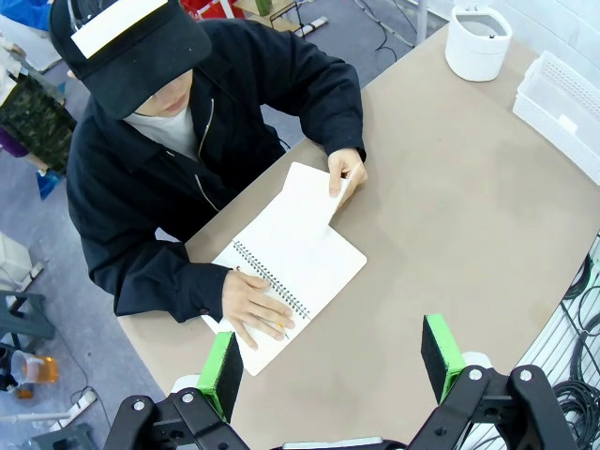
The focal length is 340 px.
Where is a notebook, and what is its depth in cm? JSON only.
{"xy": [291, 247], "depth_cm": 60.9}
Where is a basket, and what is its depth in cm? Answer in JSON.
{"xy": [557, 100], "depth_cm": 60.8}
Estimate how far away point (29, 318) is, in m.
1.602
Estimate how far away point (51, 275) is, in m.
1.714
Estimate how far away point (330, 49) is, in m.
1.938
